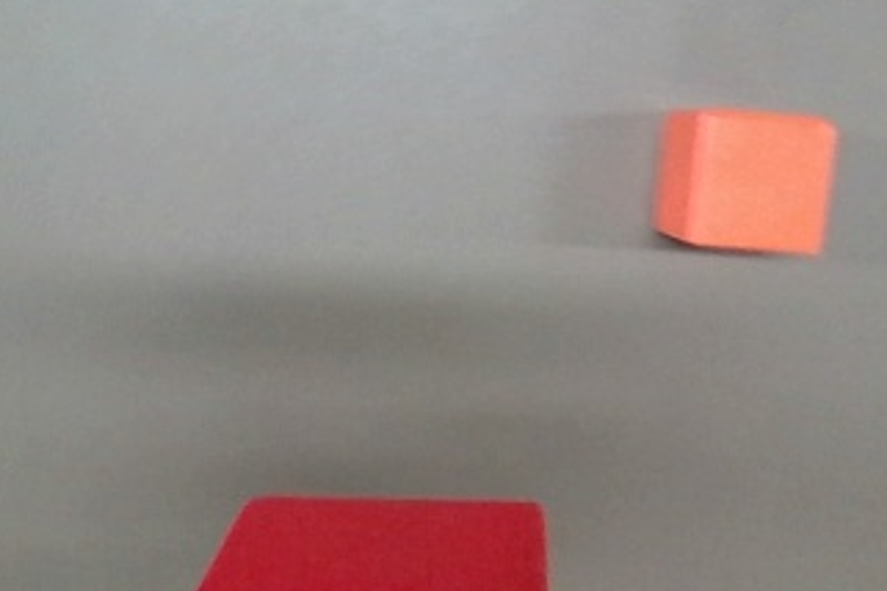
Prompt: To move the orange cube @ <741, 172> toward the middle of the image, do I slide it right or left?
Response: Left.

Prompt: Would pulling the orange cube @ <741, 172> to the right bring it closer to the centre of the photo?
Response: No.

